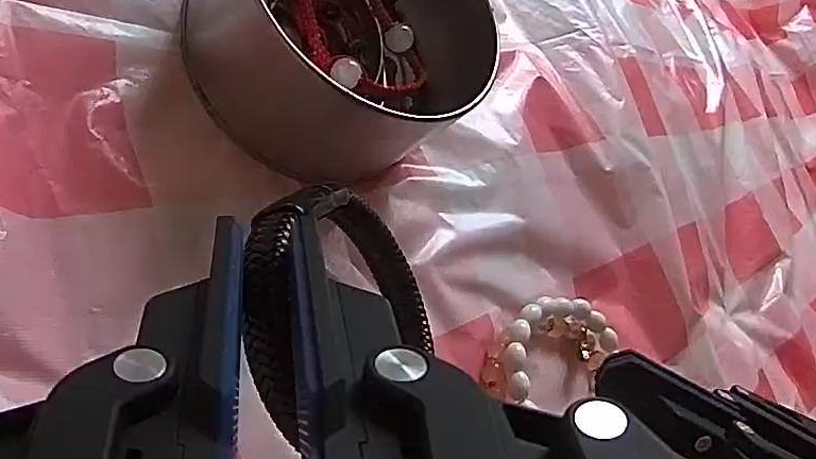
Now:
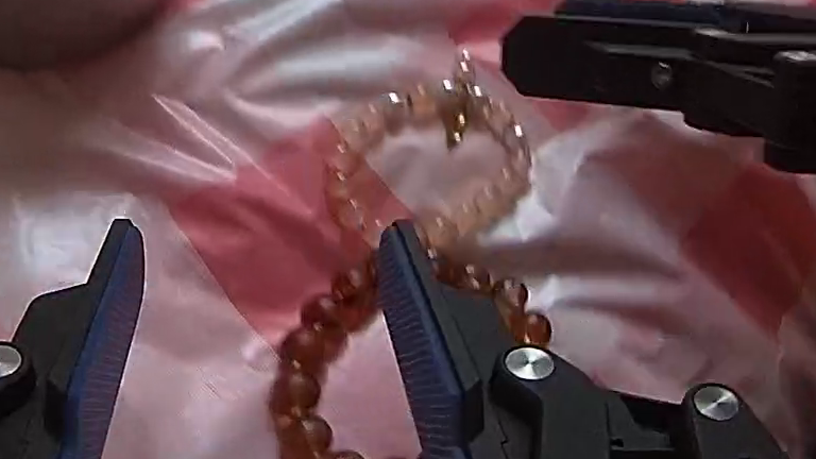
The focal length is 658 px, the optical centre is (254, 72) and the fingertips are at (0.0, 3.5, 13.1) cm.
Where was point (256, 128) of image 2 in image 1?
[447, 308]
